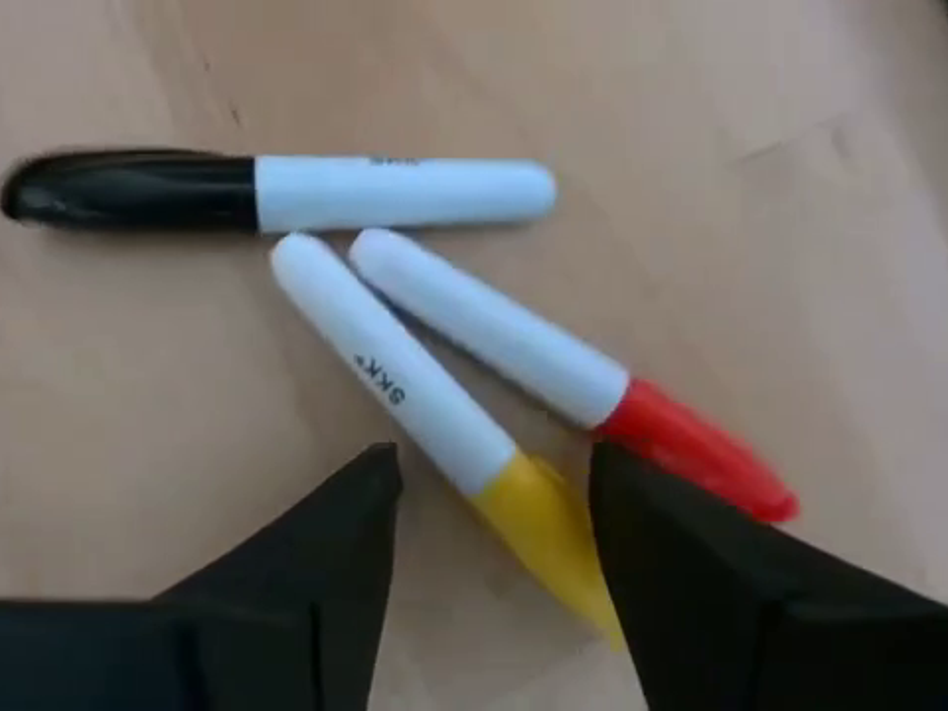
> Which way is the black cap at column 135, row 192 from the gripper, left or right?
left
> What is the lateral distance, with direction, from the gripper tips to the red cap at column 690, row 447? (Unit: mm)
right 34mm
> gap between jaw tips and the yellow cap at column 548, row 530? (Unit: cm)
1.5cm
